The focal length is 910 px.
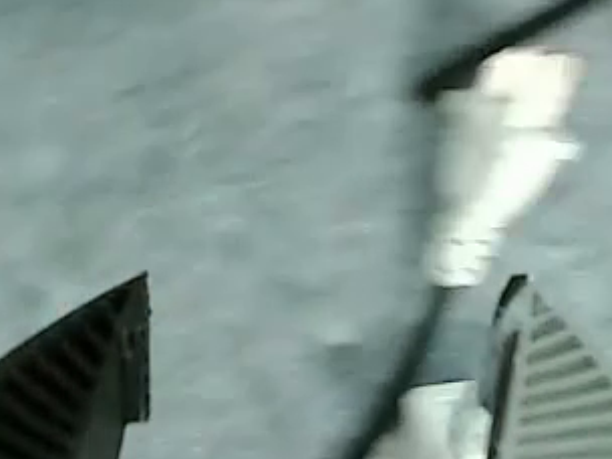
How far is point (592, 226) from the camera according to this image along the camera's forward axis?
20.4cm

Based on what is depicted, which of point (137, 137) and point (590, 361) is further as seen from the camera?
point (137, 137)

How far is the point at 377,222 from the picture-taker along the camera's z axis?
0.200 m

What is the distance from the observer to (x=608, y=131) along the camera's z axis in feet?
0.640

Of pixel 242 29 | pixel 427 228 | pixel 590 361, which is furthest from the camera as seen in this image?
pixel 427 228

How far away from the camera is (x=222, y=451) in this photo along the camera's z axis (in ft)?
0.729

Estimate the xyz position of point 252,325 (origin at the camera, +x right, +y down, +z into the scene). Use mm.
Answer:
(-12, 22, 209)

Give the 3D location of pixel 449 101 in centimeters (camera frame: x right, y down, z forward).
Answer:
(2.9, -2.6, 19.0)

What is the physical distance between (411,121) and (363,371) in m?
0.061

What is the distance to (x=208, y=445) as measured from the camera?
0.222 metres

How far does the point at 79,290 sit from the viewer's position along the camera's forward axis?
0.203 metres

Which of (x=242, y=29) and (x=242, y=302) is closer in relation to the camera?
(x=242, y=29)

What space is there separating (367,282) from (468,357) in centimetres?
3.0

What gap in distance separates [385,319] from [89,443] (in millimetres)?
116

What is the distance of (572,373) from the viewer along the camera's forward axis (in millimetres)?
109

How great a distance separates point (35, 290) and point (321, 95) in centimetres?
7.8

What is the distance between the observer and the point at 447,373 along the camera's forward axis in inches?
8.52

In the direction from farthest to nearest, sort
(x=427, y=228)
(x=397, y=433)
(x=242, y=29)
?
(x=397, y=433) → (x=427, y=228) → (x=242, y=29)

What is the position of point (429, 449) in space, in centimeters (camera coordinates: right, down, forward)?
(2.9, 5.2, 22.5)

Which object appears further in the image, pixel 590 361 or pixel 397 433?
pixel 397 433

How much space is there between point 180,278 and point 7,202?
0.042 meters

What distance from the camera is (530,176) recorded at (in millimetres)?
180
